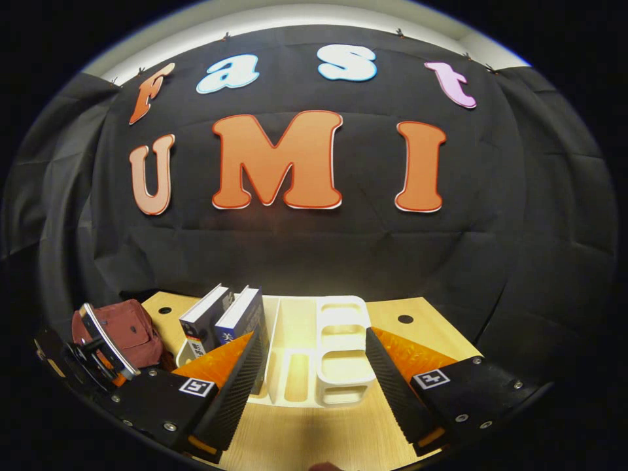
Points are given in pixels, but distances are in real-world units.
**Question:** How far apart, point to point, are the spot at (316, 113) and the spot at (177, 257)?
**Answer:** Approximately 67 cm

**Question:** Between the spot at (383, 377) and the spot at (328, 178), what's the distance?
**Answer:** Approximately 48 cm

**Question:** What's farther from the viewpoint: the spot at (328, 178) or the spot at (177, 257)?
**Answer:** The spot at (177, 257)

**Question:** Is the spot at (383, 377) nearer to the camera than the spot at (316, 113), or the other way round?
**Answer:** The spot at (383, 377)

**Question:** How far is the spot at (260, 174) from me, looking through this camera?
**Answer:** Approximately 51 cm

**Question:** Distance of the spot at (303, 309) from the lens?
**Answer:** Approximately 44 cm

